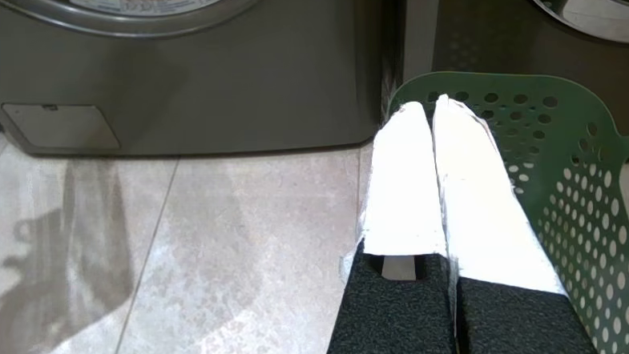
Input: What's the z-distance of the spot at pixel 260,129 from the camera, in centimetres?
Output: That's 94.5 cm.
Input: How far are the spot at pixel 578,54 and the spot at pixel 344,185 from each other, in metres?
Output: That's roughly 0.457 m.
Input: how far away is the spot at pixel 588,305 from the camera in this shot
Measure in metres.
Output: Estimated at 0.621 m.
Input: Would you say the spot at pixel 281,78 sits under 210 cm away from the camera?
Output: Yes.
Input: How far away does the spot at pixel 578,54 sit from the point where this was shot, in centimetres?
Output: About 72.6 cm from the camera.
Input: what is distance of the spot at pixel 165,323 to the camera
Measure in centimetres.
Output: I'd estimate 83.6 cm.
